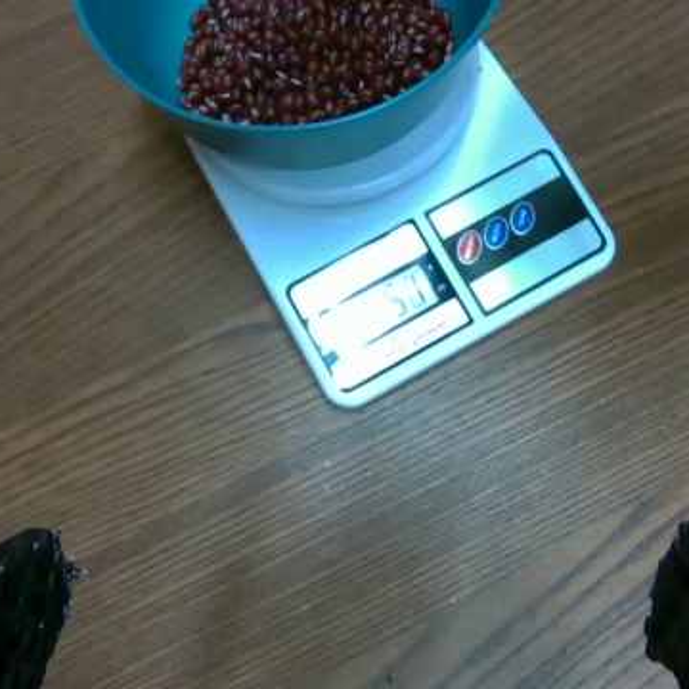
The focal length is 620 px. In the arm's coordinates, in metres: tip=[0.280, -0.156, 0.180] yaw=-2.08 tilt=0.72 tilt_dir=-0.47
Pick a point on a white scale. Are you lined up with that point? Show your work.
White scale: pixel (412, 245)
Spot straight below the gripper: (380, 535)
Offset right in the picture ≈ 0.015 m
Offset up in the picture ≈ 0.127 m
Picture right, in the arm's axes = (cos(yaw), sin(yaw)) = (cos(-2.08), sin(-2.08)) = (-0.487, -0.873)
Picture up, in the arm's axes = (-sin(yaw), cos(yaw)) = (0.873, -0.487)
Move = offset right × picture right + offset up × picture up = 0.015 × (-0.487, -0.873) + 0.127 × (0.873, -0.487) = (0.104, -0.075) m
Target = tip + move = (0.280, -0.156) + (0.104, -0.075) = (0.384, -0.231) m
Length of the move = √(0.104² + (-0.075)²) = 0.128 m
Lined up (within 0.02 m)? 0.128 ≥ 0.02, so no
